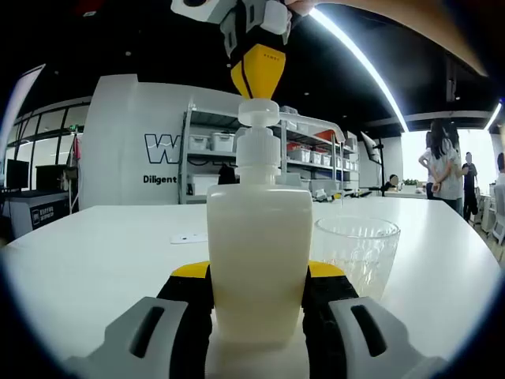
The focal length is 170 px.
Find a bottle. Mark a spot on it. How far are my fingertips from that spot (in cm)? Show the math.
Where the fingertips would meet: at (253, 254), depth ≈ 12.4 cm
Bottle: at (258, 219), depth ≈ 7.9 cm
Forward = object depth - fingertip depth = 7.9 - 12.4 = -4.5 cm
Right of the fingertips ≈ 0.4 cm
Down from the fingertips ≈ -3.7 cm
Straight-line distance = sqrt(forward^2 + right^2 + down^2) = sqrt((-4.5)^2 + 0.4^2 + (-3.7)^2) = 5.8 cm
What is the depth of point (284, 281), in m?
0.082
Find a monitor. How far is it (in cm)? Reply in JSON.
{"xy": [374, 153], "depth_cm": 159.2}
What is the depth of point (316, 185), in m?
2.729
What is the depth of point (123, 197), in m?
1.843
